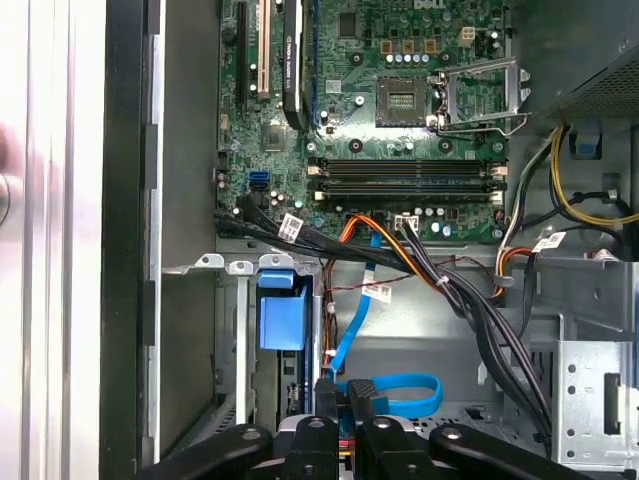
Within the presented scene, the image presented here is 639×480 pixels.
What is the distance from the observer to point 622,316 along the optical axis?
0.19m

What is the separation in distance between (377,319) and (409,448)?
0.835ft

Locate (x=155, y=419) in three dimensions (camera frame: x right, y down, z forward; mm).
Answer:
(-79, 85, 192)

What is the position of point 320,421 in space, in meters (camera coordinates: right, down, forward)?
(0.001, 0.053, 0.119)

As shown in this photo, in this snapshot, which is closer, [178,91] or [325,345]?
[178,91]

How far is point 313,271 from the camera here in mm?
217

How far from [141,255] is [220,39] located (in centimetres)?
23.9

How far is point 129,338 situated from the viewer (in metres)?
0.19

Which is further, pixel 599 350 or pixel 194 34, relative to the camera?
pixel 194 34

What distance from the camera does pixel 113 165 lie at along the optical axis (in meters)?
0.19

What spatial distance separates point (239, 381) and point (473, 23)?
0.33m

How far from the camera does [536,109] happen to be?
11.51 inches

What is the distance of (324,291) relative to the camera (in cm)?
26.8

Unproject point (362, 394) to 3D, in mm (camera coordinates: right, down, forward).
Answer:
(17, 54, 143)

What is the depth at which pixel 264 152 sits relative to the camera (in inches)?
13.45

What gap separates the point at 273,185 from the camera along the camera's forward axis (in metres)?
0.34

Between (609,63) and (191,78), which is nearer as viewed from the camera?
(609,63)

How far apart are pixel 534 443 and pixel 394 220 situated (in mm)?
190

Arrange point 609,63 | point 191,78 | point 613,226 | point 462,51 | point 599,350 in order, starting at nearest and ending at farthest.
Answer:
point 599,350, point 609,63, point 191,78, point 613,226, point 462,51

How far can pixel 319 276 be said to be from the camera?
23.1 cm

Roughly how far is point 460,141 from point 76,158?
352 mm

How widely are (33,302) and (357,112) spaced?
35.0 centimetres

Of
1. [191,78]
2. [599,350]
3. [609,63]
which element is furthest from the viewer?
[191,78]
